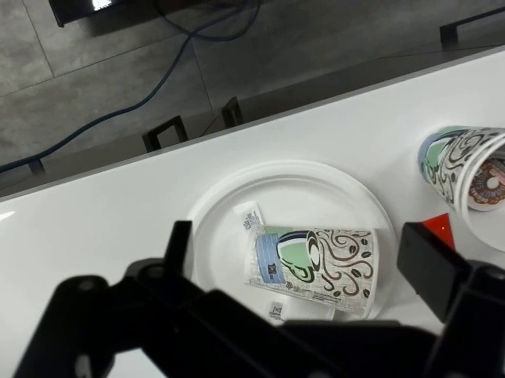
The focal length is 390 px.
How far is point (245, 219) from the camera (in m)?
0.40
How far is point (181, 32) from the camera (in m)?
1.17
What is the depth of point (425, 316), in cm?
41.7
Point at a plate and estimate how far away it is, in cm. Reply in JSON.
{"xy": [307, 196], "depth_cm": 39.2}
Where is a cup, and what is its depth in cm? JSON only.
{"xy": [314, 264], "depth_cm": 33.8}
